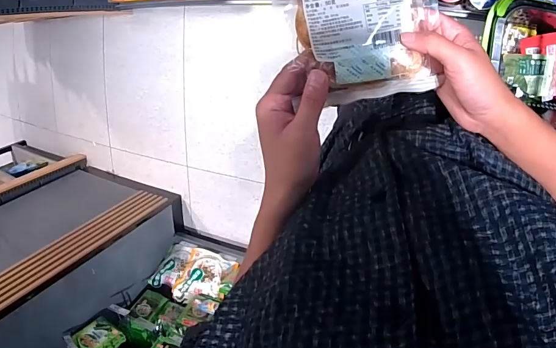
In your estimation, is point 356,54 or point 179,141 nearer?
point 356,54

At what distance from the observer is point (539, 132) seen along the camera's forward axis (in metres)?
0.280

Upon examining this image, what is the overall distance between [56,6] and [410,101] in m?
1.567

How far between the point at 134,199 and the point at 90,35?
3.316 ft

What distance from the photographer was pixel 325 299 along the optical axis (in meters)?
0.272

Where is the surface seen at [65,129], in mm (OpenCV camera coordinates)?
(-1492, -260, 2316)

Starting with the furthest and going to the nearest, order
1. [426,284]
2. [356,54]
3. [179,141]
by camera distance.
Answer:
[179,141]
[356,54]
[426,284]

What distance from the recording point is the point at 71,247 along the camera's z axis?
1319 mm

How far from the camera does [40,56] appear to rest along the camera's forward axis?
2.155 meters

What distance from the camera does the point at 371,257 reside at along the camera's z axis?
0.286m

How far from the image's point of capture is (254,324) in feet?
0.944

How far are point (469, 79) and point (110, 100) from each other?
82.28 inches

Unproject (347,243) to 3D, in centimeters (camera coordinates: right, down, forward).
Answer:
(5.7, 5.9, 30.6)

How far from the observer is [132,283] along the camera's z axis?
1677 millimetres

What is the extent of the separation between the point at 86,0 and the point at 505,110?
1768 millimetres

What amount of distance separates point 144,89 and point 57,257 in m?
1.021

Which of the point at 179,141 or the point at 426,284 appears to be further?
the point at 179,141

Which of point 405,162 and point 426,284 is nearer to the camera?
point 426,284

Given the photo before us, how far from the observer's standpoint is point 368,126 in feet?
1.472

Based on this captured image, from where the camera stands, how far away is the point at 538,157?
0.293 metres

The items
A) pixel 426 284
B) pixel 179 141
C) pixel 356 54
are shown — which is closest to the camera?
pixel 426 284

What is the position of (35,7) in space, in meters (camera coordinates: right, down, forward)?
(-1.031, -0.638, 1.210)

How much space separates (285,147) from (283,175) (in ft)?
0.098
